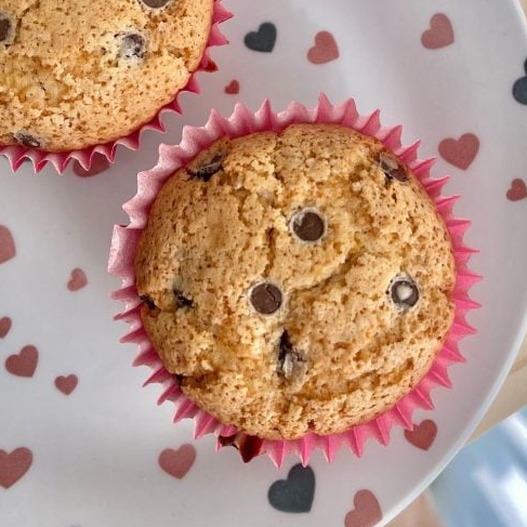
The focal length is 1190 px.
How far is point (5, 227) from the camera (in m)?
0.266
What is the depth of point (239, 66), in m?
0.267
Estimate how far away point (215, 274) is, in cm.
22.8
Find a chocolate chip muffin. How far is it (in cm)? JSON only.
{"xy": [295, 280], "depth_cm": 22.7}
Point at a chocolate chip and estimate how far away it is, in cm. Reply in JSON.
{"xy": [288, 357], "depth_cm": 22.8}
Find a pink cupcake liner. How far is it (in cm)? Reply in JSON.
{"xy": [277, 123], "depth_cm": 24.7}
